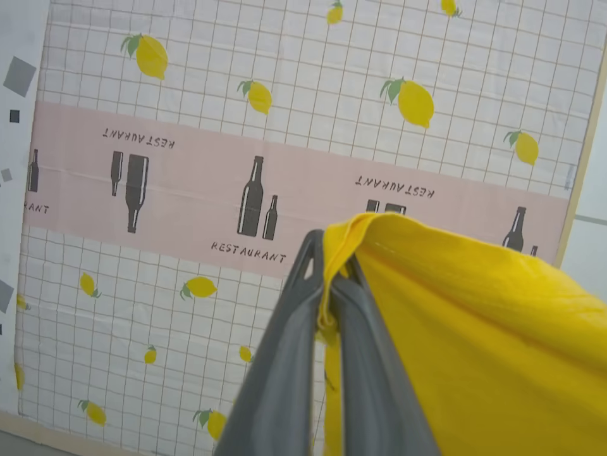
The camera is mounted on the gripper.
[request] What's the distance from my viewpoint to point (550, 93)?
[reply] Around 62.1 cm.
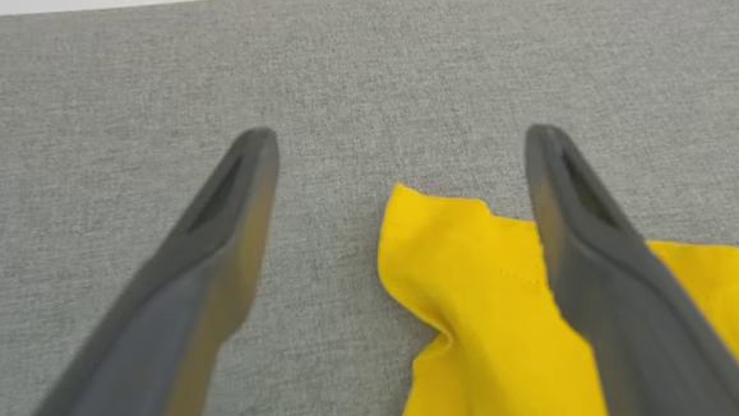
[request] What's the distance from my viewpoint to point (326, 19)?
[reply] Around 23.7 cm.
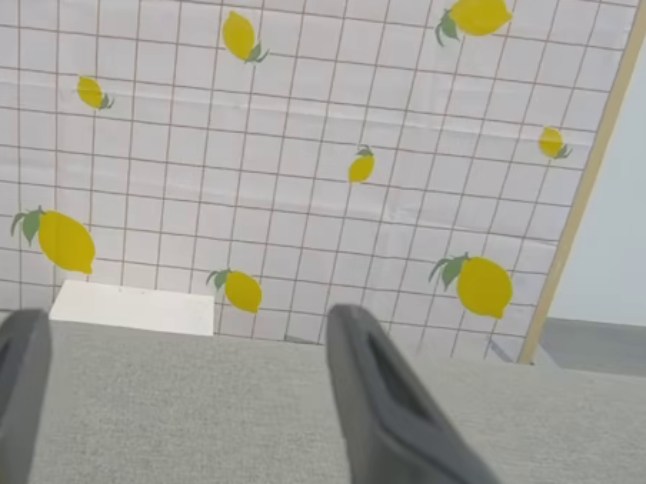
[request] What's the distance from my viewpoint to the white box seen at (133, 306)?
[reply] Around 92.2 cm.
